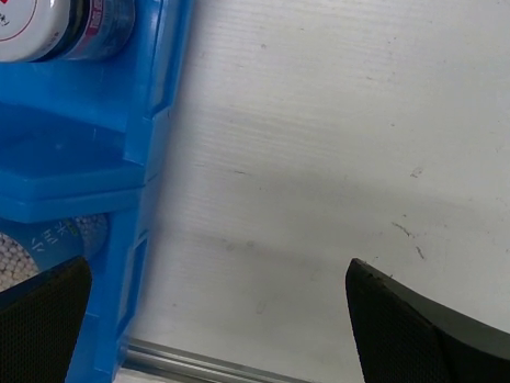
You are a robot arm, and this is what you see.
Estimate how far the blue bin located at <26, 147> sits to the left or right of the gripper tips.
Answer:
left: 104 mm
if the hand moves 200 mm straight ahead, does it still fall short of the blue bin located at <26, 147>
Answer:
nope
